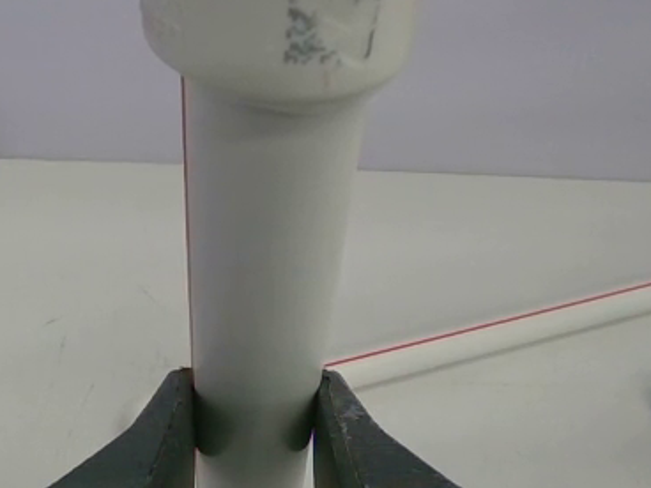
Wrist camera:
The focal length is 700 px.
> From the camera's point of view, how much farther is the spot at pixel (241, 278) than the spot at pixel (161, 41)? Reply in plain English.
I'd say 2.0 centimeters.
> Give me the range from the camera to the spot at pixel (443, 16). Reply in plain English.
Depth: 58.1 centimeters.
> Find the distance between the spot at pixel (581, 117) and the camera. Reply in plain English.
The spot at pixel (581, 117) sits about 64.8 centimeters away.
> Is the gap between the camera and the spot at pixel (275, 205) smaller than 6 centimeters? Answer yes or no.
No.
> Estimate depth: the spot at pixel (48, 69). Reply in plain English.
58.8 centimeters or so.
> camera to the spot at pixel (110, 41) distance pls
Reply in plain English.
It's about 57.6 centimeters away.
